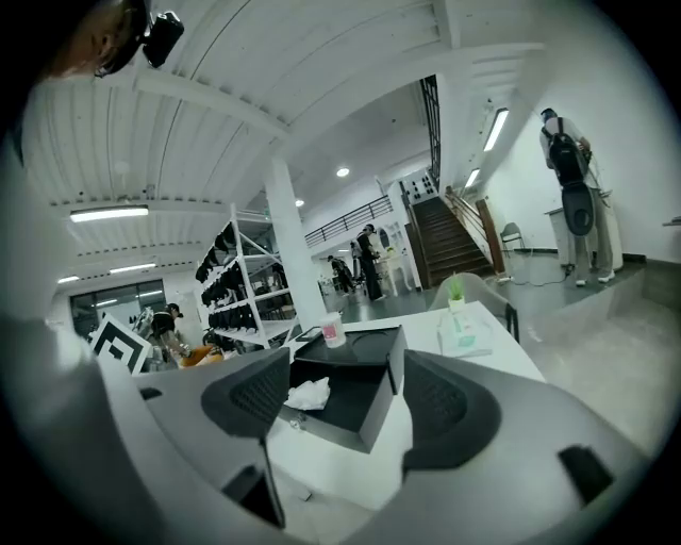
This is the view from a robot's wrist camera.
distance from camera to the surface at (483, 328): 0.28 meters
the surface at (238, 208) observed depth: 2.53 meters
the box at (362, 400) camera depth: 0.23 meters
